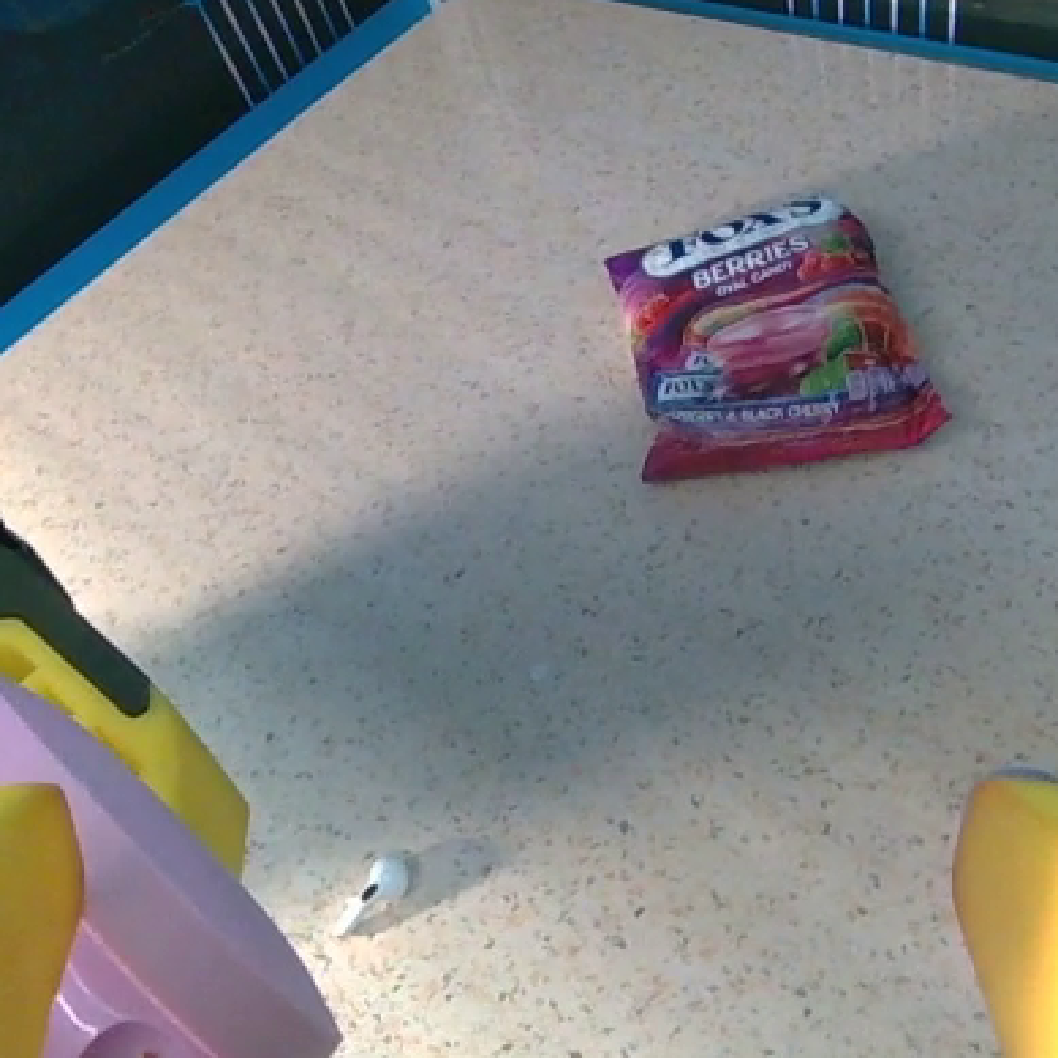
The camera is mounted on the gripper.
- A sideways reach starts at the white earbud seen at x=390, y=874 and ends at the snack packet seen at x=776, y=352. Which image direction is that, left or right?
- Right
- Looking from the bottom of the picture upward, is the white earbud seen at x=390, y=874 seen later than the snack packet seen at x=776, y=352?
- No
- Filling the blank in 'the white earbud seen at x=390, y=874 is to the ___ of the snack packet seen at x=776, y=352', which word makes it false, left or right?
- Right
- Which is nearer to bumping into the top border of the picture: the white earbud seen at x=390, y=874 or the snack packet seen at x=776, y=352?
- The snack packet
